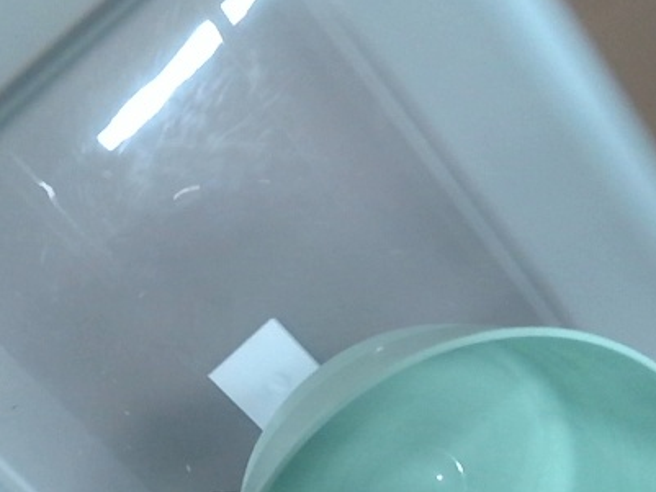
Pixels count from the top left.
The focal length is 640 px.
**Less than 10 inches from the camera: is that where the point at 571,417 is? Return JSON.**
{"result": true}

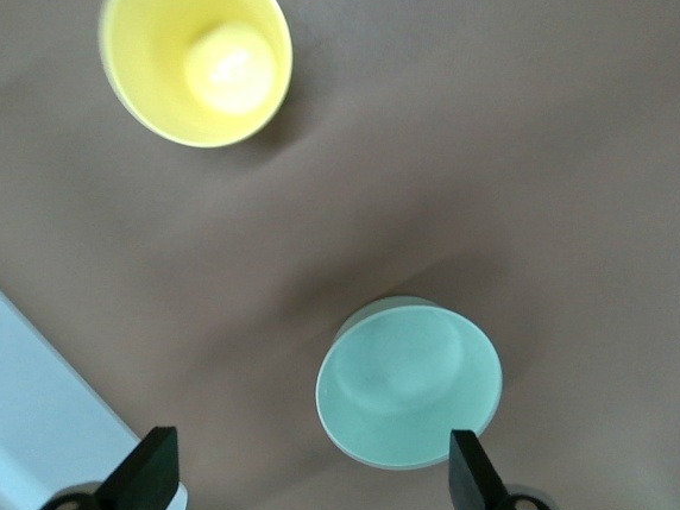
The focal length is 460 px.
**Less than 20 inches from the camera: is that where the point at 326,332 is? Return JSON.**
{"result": true}

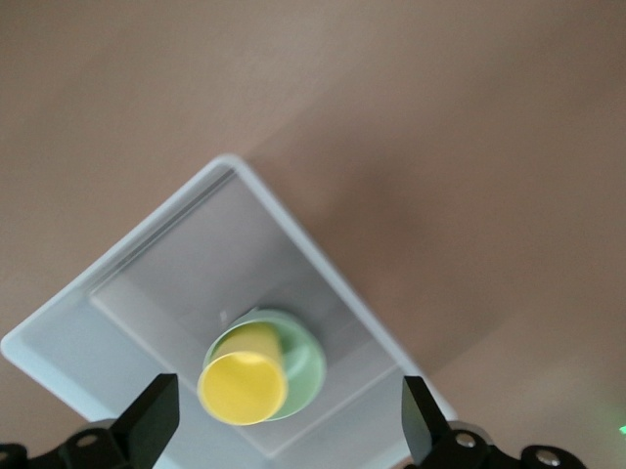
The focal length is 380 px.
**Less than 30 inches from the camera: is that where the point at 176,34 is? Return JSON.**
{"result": true}

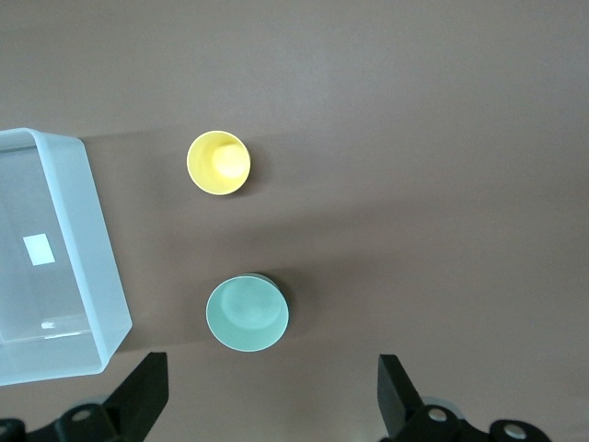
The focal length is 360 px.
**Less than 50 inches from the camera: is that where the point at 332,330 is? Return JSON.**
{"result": true}

